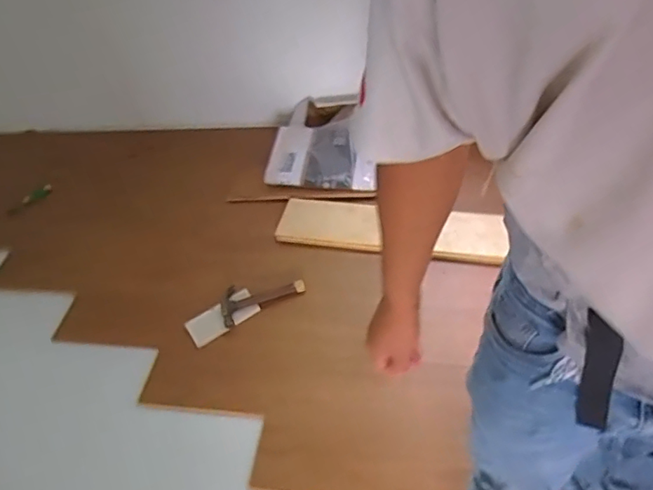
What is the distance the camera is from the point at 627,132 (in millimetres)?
245

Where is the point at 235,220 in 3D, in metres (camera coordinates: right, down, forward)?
(-0.351, -0.093, 2.029)

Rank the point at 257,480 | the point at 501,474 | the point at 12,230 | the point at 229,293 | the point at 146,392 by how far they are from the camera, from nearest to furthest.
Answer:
1. the point at 501,474
2. the point at 257,480
3. the point at 146,392
4. the point at 229,293
5. the point at 12,230

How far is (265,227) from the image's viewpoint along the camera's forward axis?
2042 millimetres

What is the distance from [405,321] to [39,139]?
2355 millimetres

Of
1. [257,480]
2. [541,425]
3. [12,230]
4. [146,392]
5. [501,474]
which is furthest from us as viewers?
[12,230]

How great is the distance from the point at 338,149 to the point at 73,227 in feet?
3.57

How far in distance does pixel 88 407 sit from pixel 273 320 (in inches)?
26.77

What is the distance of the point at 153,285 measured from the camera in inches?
74.87

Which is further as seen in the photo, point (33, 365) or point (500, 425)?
point (33, 365)

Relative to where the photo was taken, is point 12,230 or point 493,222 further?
point 12,230

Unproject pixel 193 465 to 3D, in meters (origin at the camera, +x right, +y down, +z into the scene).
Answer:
(-0.363, 0.603, 1.440)

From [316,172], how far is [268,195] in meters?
0.22

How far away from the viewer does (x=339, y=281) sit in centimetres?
173.0

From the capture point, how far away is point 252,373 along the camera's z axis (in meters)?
1.57

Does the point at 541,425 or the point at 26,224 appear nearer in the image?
the point at 541,425

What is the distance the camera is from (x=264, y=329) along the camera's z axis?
1.66 m

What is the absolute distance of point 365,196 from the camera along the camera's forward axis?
1.96m

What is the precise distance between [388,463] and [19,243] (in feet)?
5.31

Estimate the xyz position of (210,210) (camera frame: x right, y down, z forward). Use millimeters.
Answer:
(-446, -131, 2032)

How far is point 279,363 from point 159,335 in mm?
496

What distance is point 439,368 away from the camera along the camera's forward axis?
148.6 cm

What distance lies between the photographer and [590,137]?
0.848ft
